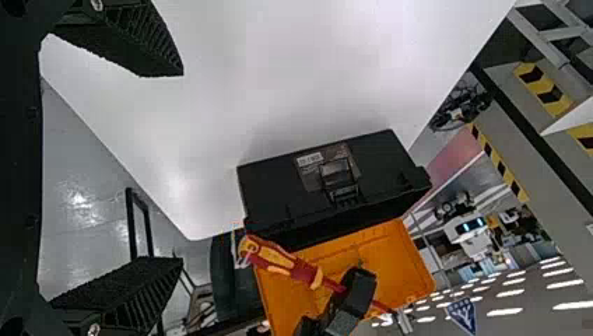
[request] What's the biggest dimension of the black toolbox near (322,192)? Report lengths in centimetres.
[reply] About 33.5 cm
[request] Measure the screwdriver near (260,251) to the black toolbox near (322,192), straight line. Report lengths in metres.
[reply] About 0.225 m
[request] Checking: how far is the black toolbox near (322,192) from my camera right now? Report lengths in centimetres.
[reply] About 53.5 cm
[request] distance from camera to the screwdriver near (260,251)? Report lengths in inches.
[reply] About 13.0 in
